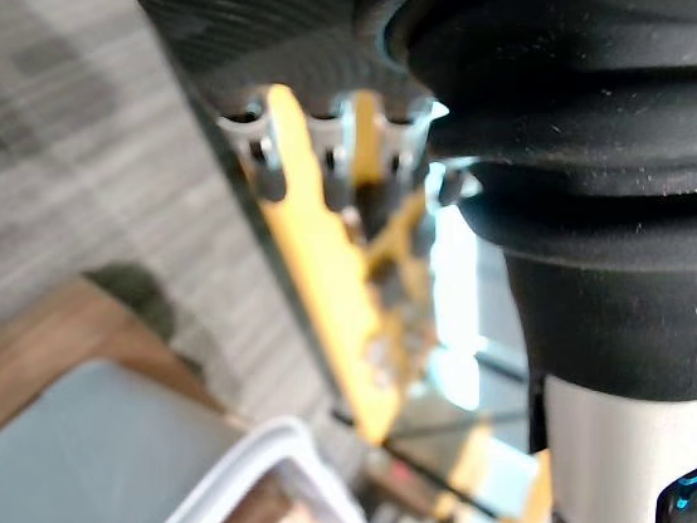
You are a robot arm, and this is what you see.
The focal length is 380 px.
| the smooth black cuff seen at (x=612, y=205) distance from viewpoint (centimetres) | 6 |
| range to the small blue light seen at (x=688, y=480) (centimetres) | 8 |
| which nearer the silver tube seen at (x=625, y=477) vs the point at (x=115, y=330) | silver tube seen at (x=625, y=477) |
| distance camera to the point at (x=695, y=479) (centimetres) | 8 |
